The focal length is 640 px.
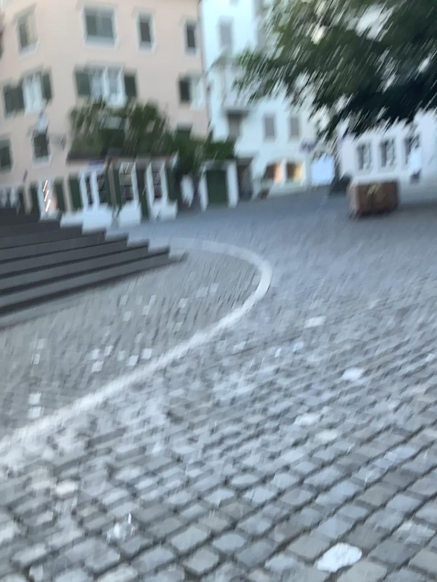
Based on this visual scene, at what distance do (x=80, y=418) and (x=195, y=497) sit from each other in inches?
49.8

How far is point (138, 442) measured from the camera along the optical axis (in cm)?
346

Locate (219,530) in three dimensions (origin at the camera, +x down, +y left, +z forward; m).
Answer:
(0.94, 0.00, 2.52)

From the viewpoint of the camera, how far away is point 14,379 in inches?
179

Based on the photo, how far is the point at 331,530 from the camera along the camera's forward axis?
8.05 ft

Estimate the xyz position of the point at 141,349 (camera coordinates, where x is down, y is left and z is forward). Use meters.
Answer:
(0.45, 0.59, 4.89)

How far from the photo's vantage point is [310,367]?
4.37 m

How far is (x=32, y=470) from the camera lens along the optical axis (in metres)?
3.26

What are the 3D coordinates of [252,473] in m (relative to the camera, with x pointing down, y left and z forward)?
(0.85, -0.16, 2.98)

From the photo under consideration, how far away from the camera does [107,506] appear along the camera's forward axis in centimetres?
281

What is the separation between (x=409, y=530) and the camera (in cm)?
239

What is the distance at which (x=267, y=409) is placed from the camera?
3.73 metres

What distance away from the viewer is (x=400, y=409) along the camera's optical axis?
3.53 m
